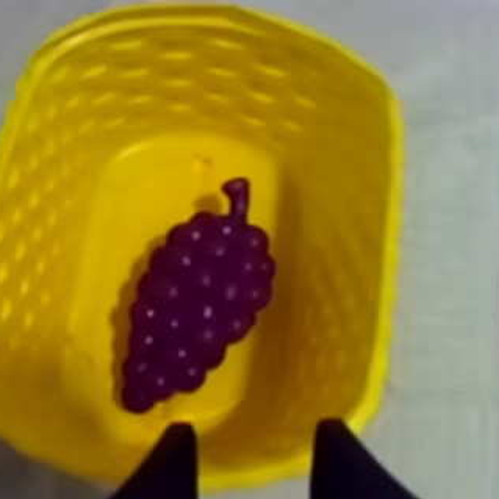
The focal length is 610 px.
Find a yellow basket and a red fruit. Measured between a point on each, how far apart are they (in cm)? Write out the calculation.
Yellow basket: at (180, 97), depth ≈ 35.5 cm
Red fruit: at (210, 274), depth ≈ 33.2 cm
Difference across the image ≈ 11.1 cm
Depth difference = 35.5 − 33.2 = 2.3 cm
Straight-line distance = √(difference across the image² + depth difference²) = √(11.1² + 2.3²) = 11.3 cm
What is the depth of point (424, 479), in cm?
34.9
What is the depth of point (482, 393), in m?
0.365
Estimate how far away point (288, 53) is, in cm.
30.6
